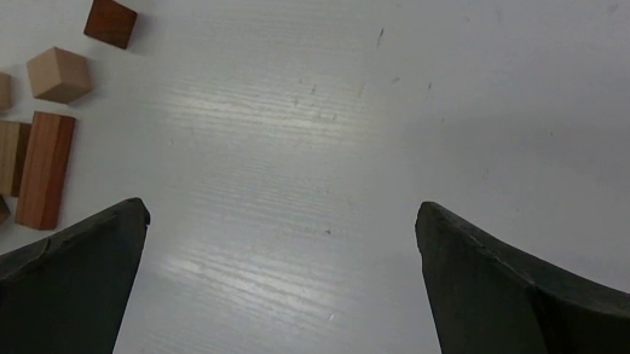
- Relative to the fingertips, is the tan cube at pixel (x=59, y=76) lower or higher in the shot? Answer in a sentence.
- The tan cube at pixel (x=59, y=76) is higher in the shot.
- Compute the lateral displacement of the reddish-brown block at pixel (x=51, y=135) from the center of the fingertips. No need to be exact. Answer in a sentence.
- It comes to 182mm to the left.
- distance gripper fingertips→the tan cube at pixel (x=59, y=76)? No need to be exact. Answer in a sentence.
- The fingertips are 263mm from the tan cube at pixel (x=59, y=76).
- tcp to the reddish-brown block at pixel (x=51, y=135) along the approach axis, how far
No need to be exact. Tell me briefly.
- 157mm along the approach axis.
